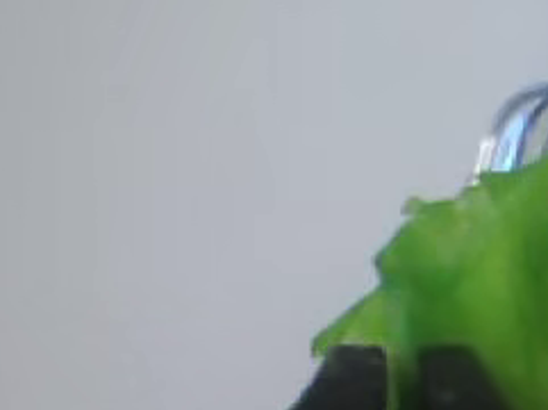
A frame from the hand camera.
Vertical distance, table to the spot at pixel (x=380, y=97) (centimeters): 0.0
